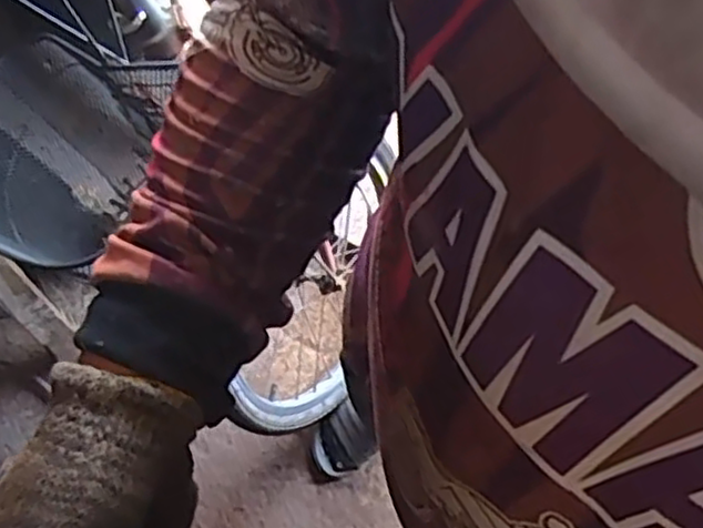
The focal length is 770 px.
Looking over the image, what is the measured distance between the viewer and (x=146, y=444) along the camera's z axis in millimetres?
311

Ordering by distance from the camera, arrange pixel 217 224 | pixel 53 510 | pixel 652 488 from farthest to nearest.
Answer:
1. pixel 217 224
2. pixel 53 510
3. pixel 652 488

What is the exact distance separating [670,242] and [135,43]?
0.67m

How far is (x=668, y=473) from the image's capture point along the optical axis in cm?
24.8

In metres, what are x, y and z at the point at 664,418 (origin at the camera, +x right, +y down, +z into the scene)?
(0.090, 0.046, 0.239)

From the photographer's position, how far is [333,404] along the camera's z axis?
1.22 meters

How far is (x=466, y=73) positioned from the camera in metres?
0.24

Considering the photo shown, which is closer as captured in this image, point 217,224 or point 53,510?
point 53,510

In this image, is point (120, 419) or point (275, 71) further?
point (275, 71)

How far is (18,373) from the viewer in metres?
1.27

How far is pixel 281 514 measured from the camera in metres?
1.24

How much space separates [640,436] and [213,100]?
0.21 metres

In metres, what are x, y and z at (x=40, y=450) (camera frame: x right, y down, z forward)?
(-0.127, 0.076, 0.297)

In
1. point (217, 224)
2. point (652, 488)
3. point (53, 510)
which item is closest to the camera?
point (652, 488)

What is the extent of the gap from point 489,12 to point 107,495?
0.22 meters

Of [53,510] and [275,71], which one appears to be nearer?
[53,510]

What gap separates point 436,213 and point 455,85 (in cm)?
5.0

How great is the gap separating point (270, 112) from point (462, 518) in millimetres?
190

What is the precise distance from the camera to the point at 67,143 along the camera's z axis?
104.0cm

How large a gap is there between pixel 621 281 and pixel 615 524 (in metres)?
0.10

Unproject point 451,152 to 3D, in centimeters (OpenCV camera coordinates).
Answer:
(3.1, -3.5, 25.6)

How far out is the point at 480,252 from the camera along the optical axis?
0.26 metres

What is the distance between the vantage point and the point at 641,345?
0.755ft
